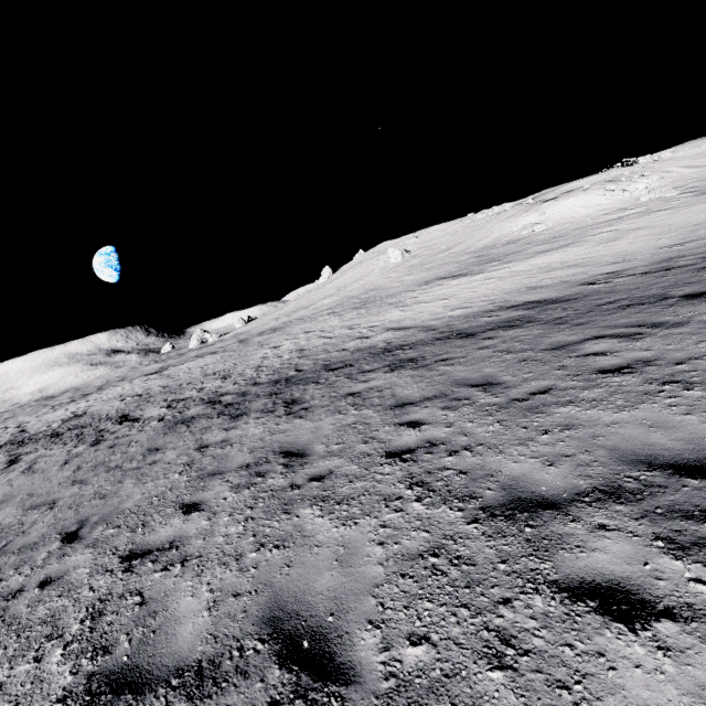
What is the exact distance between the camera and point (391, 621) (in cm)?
293

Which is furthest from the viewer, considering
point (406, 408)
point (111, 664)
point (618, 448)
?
point (406, 408)

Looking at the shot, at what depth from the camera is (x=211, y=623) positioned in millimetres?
3471

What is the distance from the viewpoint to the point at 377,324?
21.2 metres

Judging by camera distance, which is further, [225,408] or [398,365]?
[225,408]

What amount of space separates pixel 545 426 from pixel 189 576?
512 cm

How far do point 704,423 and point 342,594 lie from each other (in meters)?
4.54

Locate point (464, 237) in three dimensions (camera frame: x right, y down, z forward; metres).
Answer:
(14.88, -15.32, 46.91)

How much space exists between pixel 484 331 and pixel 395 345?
3.66 meters

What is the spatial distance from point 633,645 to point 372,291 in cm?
3843

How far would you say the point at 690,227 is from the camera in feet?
62.3

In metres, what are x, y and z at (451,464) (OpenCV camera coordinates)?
(1.37, 1.55, 4.89)

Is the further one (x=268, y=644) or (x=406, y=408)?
(x=406, y=408)

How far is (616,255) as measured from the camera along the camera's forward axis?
18.5 metres

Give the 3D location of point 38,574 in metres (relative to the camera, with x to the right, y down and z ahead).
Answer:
(-4.82, 3.39, 5.41)

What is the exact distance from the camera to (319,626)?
10.1ft

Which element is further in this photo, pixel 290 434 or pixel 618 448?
pixel 290 434

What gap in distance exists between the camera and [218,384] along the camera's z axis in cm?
1878

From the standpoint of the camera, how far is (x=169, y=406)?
55.4 ft

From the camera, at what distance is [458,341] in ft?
39.2

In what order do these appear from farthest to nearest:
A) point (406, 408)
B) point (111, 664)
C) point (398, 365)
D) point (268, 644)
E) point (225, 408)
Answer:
1. point (225, 408)
2. point (398, 365)
3. point (406, 408)
4. point (111, 664)
5. point (268, 644)

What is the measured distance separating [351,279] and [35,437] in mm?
46273

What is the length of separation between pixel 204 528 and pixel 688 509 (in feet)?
18.7
